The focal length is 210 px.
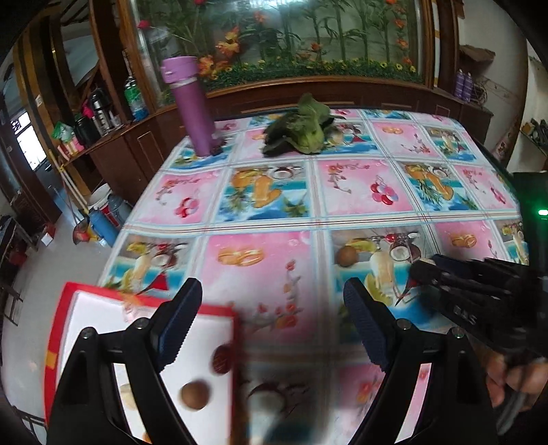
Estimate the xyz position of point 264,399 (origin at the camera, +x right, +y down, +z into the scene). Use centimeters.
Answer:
(-0.6, 14.3, 12.9)

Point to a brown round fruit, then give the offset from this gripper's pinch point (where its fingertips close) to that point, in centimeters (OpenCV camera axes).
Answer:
[194, 394], offset (-6.0, 9.8, -1.3)

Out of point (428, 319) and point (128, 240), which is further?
point (128, 240)

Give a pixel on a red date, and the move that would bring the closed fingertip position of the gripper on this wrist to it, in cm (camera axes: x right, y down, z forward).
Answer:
[221,354], offset (-4.1, 7.1, 1.6)

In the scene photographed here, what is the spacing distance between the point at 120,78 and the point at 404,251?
163.6 centimetres

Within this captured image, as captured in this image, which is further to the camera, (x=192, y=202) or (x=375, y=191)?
(x=192, y=202)

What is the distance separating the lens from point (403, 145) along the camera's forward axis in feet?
1.116

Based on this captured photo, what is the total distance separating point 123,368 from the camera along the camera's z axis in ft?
0.458

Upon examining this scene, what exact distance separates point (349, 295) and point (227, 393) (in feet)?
0.439

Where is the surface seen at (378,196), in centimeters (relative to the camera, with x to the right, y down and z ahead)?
(14.6, -4.0, 26.0)

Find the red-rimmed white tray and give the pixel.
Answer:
[58, 329]

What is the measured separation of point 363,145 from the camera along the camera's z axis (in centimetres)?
35.2

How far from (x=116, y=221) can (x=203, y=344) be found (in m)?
1.538

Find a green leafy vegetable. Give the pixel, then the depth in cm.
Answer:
(301, 130), 30.4 cm

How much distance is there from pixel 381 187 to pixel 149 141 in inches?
53.85

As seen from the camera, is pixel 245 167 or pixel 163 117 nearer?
pixel 245 167

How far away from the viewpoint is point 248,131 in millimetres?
446

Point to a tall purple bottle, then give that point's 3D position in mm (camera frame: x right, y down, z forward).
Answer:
[192,103], at (-148, -228, 324)

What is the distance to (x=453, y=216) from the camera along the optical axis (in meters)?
0.215

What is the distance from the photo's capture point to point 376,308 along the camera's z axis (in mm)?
80

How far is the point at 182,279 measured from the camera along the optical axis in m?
0.221

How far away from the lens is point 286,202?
10.85 inches
